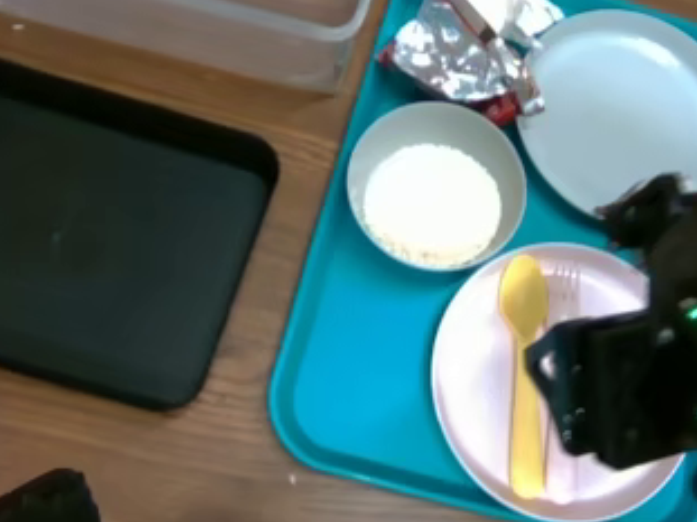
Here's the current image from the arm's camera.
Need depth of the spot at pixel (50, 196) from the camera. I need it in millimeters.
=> The spot at pixel (50, 196) sits 517 millimeters from the camera.
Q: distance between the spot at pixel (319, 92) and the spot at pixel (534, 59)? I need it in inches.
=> Straight-line distance, the spot at pixel (319, 92) to the spot at pixel (534, 59): 6.6 inches.
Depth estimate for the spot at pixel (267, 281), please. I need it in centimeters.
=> The z-distance from the camera to the spot at pixel (267, 281) is 50.8 centimeters.
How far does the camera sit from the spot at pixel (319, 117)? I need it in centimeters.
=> From where the picture was taken, the spot at pixel (319, 117) is about 54.5 centimeters away.
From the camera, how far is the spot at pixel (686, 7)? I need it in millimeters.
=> Looking through the camera, the spot at pixel (686, 7) is about 590 millimeters away.
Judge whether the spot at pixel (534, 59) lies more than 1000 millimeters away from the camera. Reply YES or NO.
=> NO
